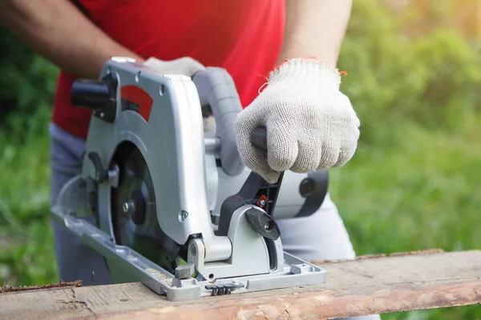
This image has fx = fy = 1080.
The camera depth at the glove cuff at (x=306, y=73) is 1210 millimeters.
The camera depth at the white knit work glove at (x=300, y=122) is 1135 millimeters.
The camera depth at the saw base plate at (x=167, y=278) is 1158 millimeters.
The camera depth at the electric circular saw at (x=181, y=189) is 1185 millimeters.
